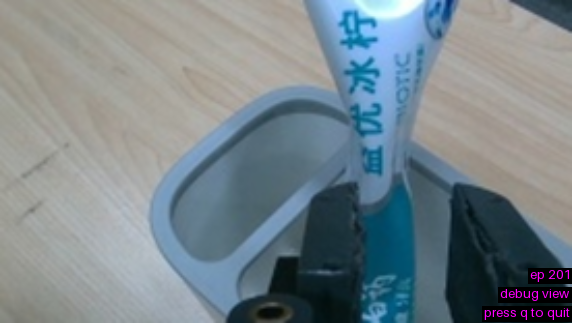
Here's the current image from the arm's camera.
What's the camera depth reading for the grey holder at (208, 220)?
18.5 centimeters
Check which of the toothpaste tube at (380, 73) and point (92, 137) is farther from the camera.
point (92, 137)
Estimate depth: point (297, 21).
35.9 centimeters
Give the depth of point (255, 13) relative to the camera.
36.5 centimeters
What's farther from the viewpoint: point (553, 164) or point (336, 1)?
point (553, 164)
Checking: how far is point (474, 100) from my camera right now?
31.6 centimeters
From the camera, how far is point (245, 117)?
17.7 centimeters
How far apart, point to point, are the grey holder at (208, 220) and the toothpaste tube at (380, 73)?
11.1 centimeters
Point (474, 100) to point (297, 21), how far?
12.7 centimeters
